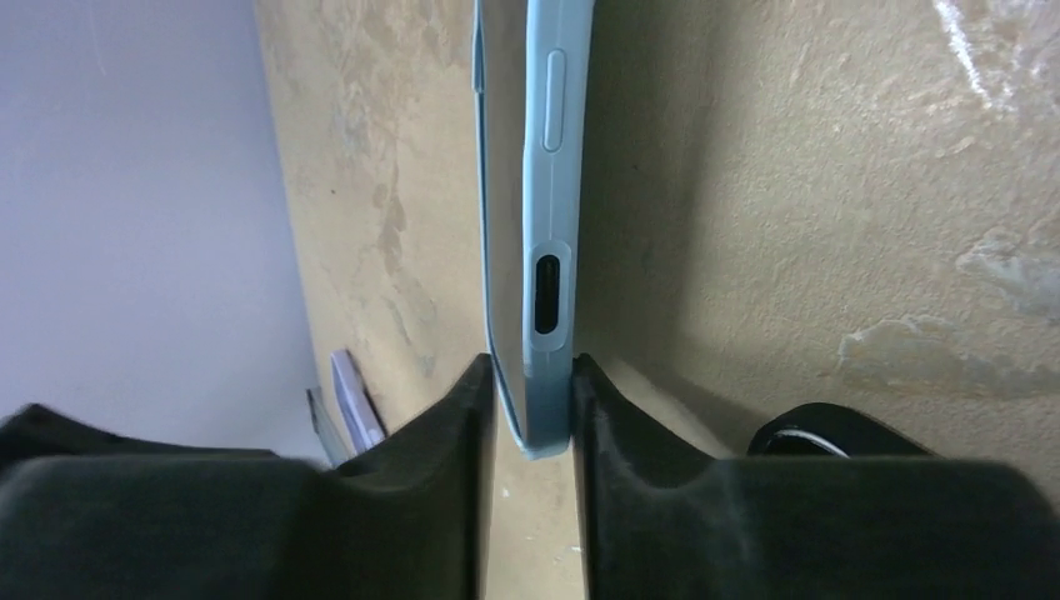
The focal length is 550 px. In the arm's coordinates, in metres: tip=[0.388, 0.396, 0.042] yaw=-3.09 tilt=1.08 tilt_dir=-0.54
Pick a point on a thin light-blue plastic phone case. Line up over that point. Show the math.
Thin light-blue plastic phone case: pixel (546, 189)
Going straight down, the gripper lands at: (603, 343)
Error right in the picture: about 0.019 m, after correcting for the viewing angle (in raw pixels, the point is left of the landing spot)
Error up in the picture: about 0.051 m
Picture right, in the arm's axes = (cos(yaw), sin(yaw)) = (cos(-3.09), sin(-3.09)) = (-0.999, -0.052)
Picture up, in the arm's axes = (-sin(yaw), cos(yaw)) = (0.052, -0.999)
Move = error right * picture right + error up * picture up = 0.019 * (-0.999, -0.052) + 0.051 * (0.052, -0.999) = (-0.016, -0.052) m
New position = tip + move = (0.388, 0.396) + (-0.016, -0.052) = (0.372, 0.344) m
Length of the move = sqrt((-0.016)^2 + (-0.052)^2) = 0.054 m
Lined up to begin with (within 0.02 m)? 0.054 >= 0.02, so no
